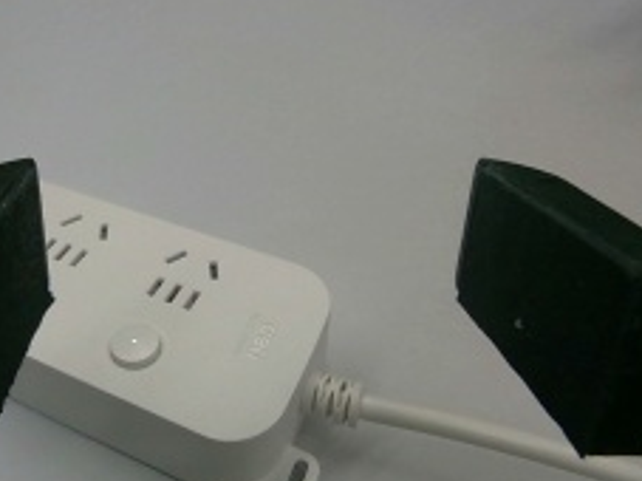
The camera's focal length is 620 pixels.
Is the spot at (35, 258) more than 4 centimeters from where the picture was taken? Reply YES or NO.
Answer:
YES.
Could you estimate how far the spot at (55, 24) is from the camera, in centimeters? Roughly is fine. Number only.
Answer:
39
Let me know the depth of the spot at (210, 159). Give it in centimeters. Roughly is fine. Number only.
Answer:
29
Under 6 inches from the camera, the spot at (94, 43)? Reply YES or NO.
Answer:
NO.
